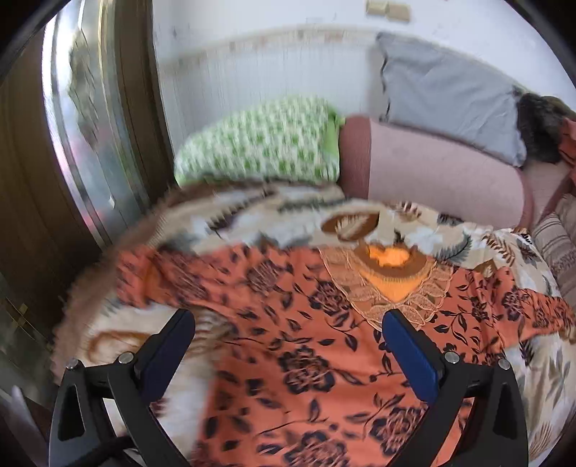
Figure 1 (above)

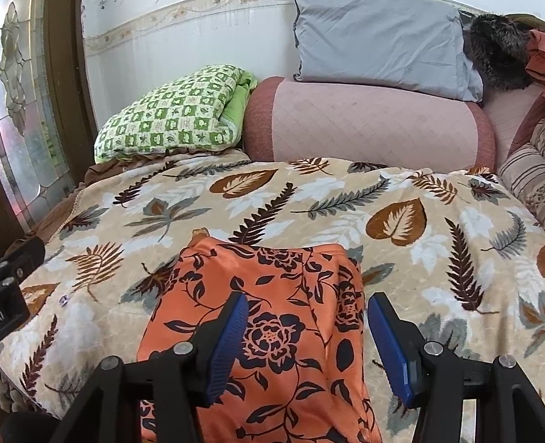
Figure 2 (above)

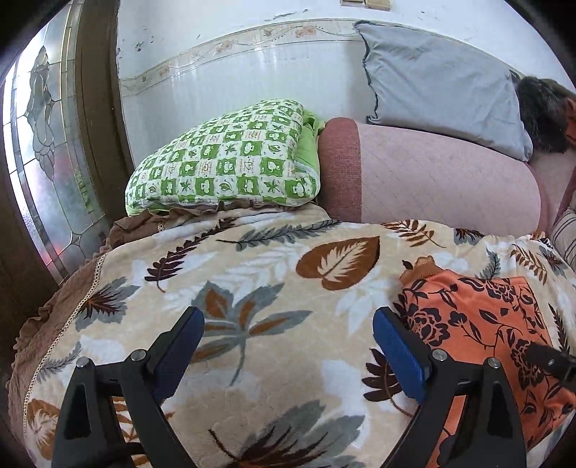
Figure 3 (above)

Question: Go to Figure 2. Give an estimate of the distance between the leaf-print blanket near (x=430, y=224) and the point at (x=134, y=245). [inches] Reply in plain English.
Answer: Between the leaf-print blanket near (x=430, y=224) and the point at (x=134, y=245), the distance is 22.6 inches.

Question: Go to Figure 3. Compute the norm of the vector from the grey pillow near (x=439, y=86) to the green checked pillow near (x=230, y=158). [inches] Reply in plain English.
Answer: The green checked pillow near (x=230, y=158) lies at a distance from the grey pillow near (x=439, y=86) of about 23.9 inches.

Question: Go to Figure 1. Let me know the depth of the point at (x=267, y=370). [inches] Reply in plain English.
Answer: The scene depth at the point at (x=267, y=370) is 10.0 inches.

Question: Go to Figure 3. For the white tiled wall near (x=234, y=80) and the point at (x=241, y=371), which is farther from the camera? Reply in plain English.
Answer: Of the white tiled wall near (x=234, y=80) and the point at (x=241, y=371), the one farther from the camera is the white tiled wall near (x=234, y=80).

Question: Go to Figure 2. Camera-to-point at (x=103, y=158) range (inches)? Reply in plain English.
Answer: Seen from the camera, the point at (x=103, y=158) lies at a depth of 28.8 inches.

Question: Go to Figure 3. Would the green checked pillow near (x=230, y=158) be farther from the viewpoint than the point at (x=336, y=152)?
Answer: no

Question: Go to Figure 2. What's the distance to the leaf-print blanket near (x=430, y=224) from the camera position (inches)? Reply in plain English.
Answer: From the lens, the leaf-print blanket near (x=430, y=224) is about 17.9 inches away.

